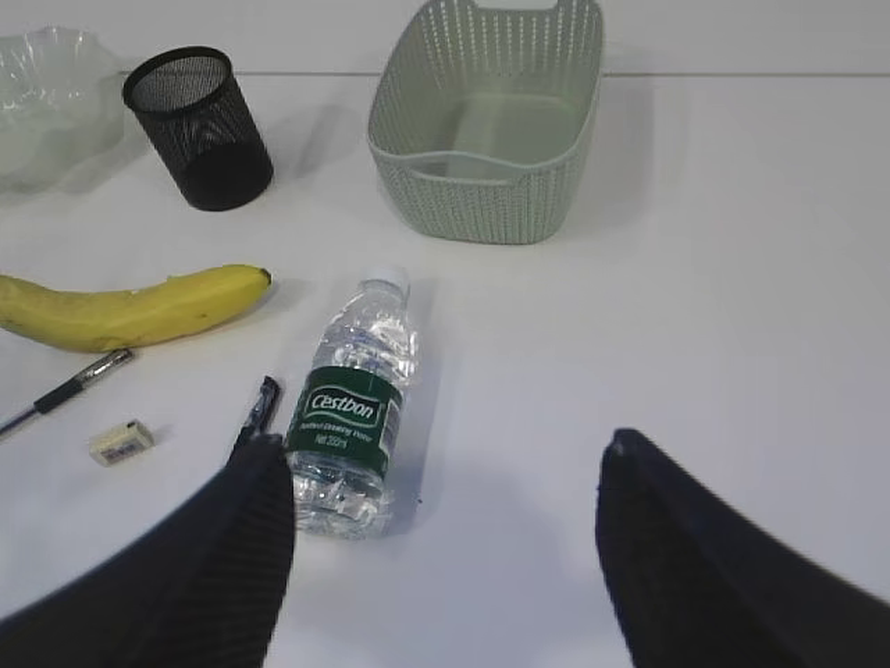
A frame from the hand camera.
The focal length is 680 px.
> Which object has less sideways clearance from the picture's left border, the bottle seen at <348, 416> or the banana?
a) the bottle
b) the banana
b)
> Suppose the pale eraser was the goal and the gripper had been traveling to the right as the camera sees it. Has it stopped short or overshot?
a) overshot
b) stopped short
a)
> Suppose you trimmed away the right half of the picture. Would most of the banana remain?
a) no
b) yes
b)
> In the picture, if the pale eraser slid a little to the right, would the sideways gap between the pale eraser and the bottle seen at <348, 416> widen?
a) yes
b) no
b)
> If a scanner read this picture from top to bottom, which of the pale eraser or the banana would get scanned last?
a) the banana
b) the pale eraser
b)
> With y measured downward from the top of the image, whose center has the higher y number, the pale eraser or the banana?
a) the pale eraser
b) the banana
a)
